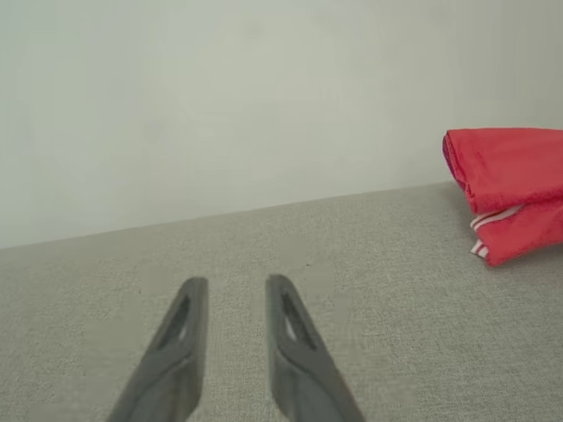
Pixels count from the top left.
<question>What's the as-the-crow-flies distance from the spot at column 245, row 204 to the spot at column 453, row 298? Report lengths in cm. Number only.</question>
<answer>42.5</answer>
<question>What's the as-the-crow-flies distance from the spot at column 557, row 195 to the spot at column 94, row 393? Report lengths in cm. Number only.</question>
<answer>33.2</answer>
<question>What's the as-the-crow-flies distance from the spot at column 547, row 353 to the spot at column 115, row 123? Report lengths in cm. Number only.</question>
<answer>59.2</answer>
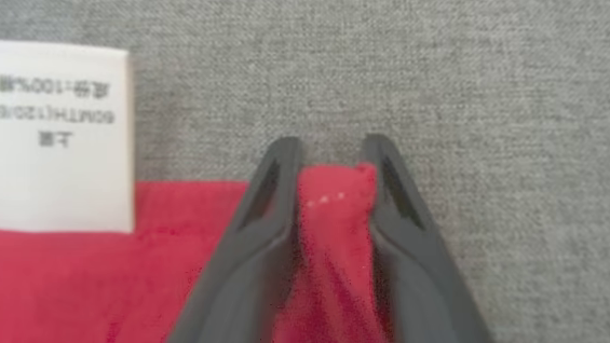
<question>What's the as-the-crow-flies distance from the spot at column 50, row 140 to the spot at column 541, row 115? Report lengths in cm. Number only.</question>
<answer>9.2</answer>
<question>What's the as-the-crow-flies distance from the spot at column 179, row 26 to the spot at column 1, row 256? Report lengths in cm. Number only.</question>
<answer>5.9</answer>
<question>What's the as-the-crow-flies distance from the spot at column 336, row 38 to the spot at column 166, row 95? Report lengths in cm. Number only.</question>
<answer>3.8</answer>
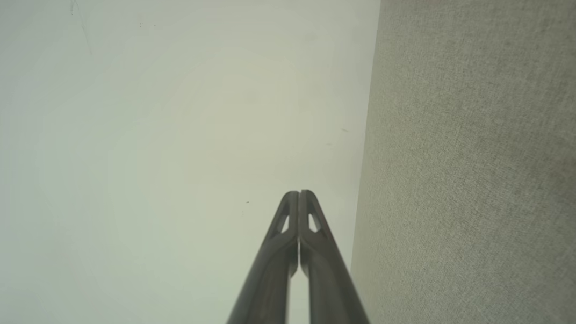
<question>What's the as-the-crow-flies distance from the spot at column 107, row 86 to the spot at column 60, row 315? Report lengths in cm. Number only.</question>
<answer>65.1</answer>
<question>What's the as-the-crow-flies distance from the spot at column 229, row 42 to the spot at column 459, row 270? Report lengths in cm. Number only.</question>
<answer>53.6</answer>
<question>What's the as-the-crow-flies distance from the spot at column 255, row 129 to the spot at column 545, row 159? Report lengths in cm. Number only.</question>
<answer>53.0</answer>
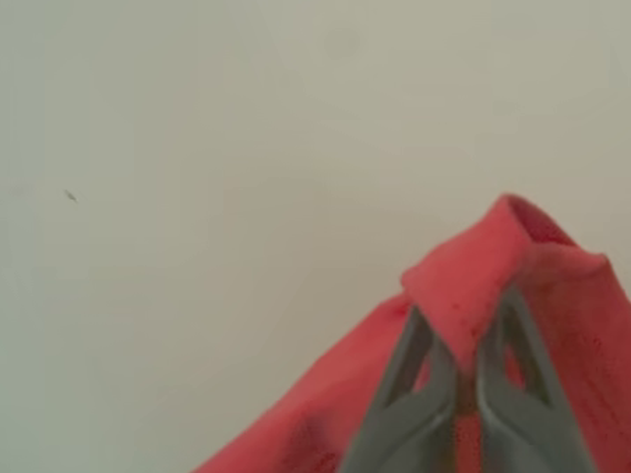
<question>What's the as-the-crow-flies distance from the spot at column 323, row 34 to the spot at column 454, row 140? Report lengths in cm. Number only.</question>
<answer>8.3</answer>
<question>What's the as-the-crow-flies distance from the spot at column 151, row 296 to the spot at column 226, row 191? Report lengths in cm. Number only.</question>
<answer>10.0</answer>
<question>What's the as-the-crow-flies distance from the spot at column 432, row 200 to the spot at column 370, row 154? Report lengths in cm. Number only.</question>
<answer>4.1</answer>
